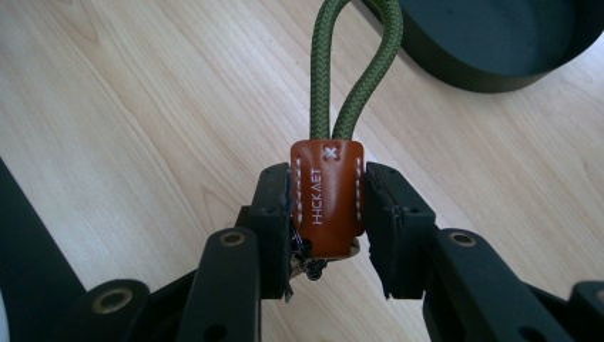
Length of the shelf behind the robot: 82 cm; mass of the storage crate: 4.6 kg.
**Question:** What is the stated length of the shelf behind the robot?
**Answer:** 82 cm

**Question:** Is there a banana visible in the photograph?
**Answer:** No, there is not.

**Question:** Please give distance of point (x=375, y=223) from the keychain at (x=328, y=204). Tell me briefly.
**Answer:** From point (x=375, y=223) to the keychain at (x=328, y=204) it is 0.015 m.

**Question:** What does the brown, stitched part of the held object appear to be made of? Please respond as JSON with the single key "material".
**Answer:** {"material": "leather"}

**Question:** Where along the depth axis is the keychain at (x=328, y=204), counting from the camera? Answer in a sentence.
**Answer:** The estimated depth of the keychain at (x=328, y=204) from the camera is 0.095 m.

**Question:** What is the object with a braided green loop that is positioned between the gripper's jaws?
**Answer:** It is a keychain or key holder with a cord loop.

